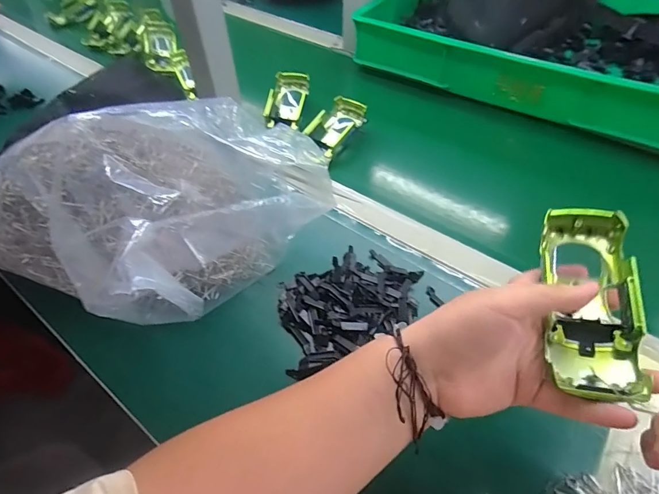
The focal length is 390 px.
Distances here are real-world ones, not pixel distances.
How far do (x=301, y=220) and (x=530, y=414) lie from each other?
0.874ft

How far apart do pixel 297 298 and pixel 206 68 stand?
0.302 metres

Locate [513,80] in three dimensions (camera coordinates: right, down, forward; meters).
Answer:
(0.268, -0.242, 0.581)

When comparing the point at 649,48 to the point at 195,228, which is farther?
the point at 649,48

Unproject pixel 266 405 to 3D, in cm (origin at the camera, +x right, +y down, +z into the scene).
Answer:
(-4.5, 11.2, 27.9)

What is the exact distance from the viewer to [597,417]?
0.778 ft

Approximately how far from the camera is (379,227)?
46.8cm

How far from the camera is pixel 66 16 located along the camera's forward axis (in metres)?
0.869

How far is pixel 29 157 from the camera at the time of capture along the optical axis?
377 millimetres

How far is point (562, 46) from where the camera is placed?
2.330 ft

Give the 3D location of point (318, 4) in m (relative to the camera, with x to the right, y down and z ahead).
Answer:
(-0.026, -0.562, 0.917)

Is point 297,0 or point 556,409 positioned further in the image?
point 297,0

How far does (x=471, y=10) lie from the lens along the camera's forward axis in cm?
64.1

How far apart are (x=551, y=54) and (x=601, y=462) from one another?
25.38 inches

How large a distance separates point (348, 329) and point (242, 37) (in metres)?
0.625

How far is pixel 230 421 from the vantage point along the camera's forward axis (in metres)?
0.276

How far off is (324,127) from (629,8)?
594 millimetres

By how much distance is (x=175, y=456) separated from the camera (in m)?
0.265

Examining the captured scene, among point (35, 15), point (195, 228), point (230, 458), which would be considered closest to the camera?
point (230, 458)

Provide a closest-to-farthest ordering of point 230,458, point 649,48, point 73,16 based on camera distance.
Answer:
1. point 230,458
2. point 649,48
3. point 73,16

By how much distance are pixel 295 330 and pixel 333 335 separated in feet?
0.127

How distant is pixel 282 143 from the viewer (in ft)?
1.127

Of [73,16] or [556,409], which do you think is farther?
[73,16]
